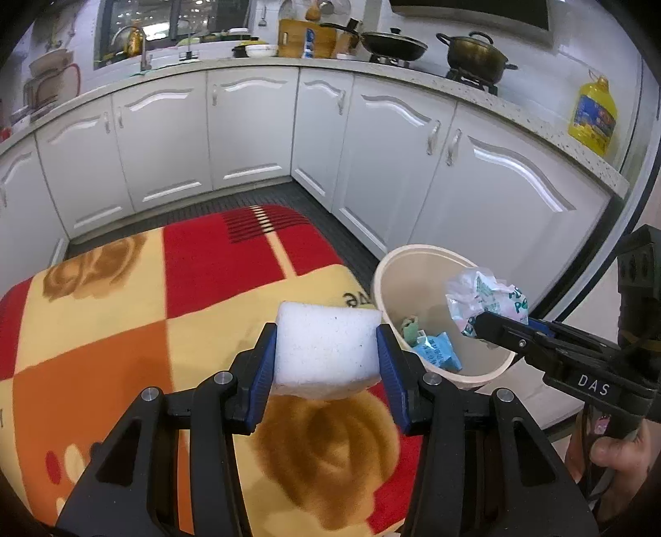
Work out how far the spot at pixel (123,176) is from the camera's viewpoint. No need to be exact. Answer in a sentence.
That's 87 cm.
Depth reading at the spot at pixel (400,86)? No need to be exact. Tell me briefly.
Somewhere near 60 cm.
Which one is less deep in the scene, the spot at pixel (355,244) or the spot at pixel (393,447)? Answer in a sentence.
The spot at pixel (393,447) is in front.
